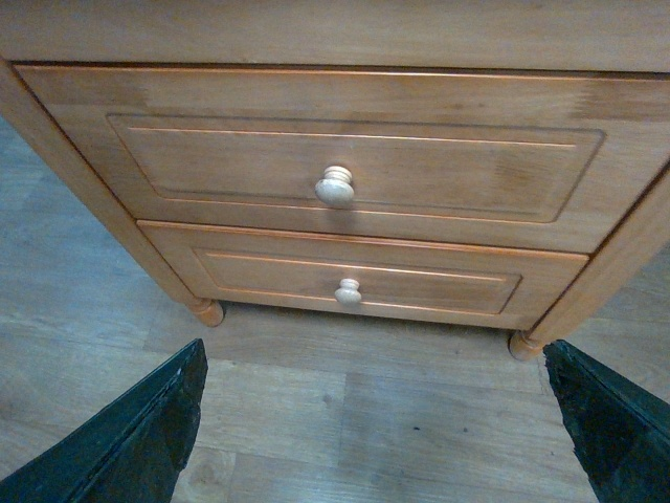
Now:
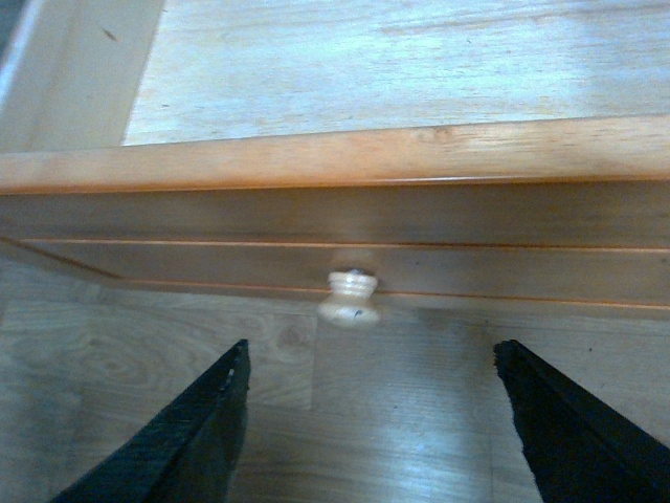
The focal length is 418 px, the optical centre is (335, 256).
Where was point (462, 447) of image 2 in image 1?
out of view
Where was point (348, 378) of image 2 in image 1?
out of view
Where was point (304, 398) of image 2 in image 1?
out of view
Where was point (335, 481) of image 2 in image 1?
out of view
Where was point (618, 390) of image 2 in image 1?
out of view
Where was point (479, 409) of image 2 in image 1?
out of view
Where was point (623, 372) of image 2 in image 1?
out of view
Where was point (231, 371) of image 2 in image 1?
on the gripper
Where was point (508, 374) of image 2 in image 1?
on the gripper
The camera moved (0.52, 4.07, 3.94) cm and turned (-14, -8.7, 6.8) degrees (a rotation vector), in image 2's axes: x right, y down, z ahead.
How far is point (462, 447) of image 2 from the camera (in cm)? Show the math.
Match in image 1: out of view, so can't triangulate
Depth: about 42.2 cm
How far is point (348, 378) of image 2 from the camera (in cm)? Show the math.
Match in image 1: out of view, so can't triangulate
Depth: about 47.5 cm
